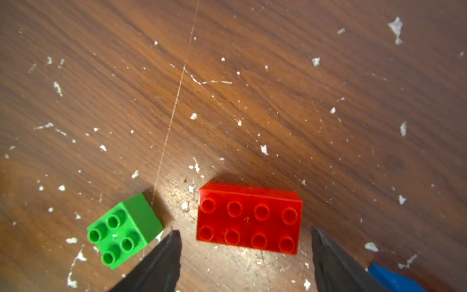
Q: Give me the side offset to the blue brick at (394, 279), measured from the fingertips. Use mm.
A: Right: 99 millimeters.
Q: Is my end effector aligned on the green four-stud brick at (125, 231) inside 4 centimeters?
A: No.
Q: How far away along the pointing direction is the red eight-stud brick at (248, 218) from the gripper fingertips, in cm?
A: 0.9 centimeters.
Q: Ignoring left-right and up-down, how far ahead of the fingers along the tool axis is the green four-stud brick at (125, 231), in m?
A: 0.009 meters.
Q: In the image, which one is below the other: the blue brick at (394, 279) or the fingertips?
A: The blue brick at (394, 279).
